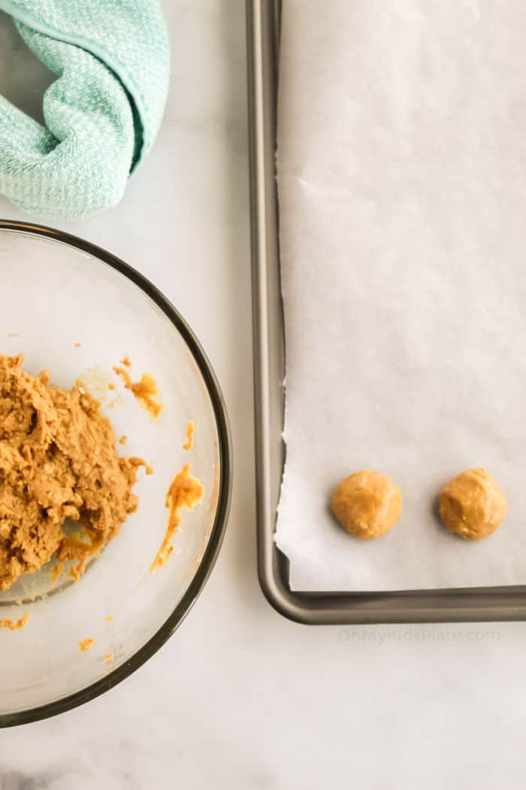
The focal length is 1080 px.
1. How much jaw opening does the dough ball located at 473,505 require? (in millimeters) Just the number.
31
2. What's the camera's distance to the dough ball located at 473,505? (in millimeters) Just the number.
501
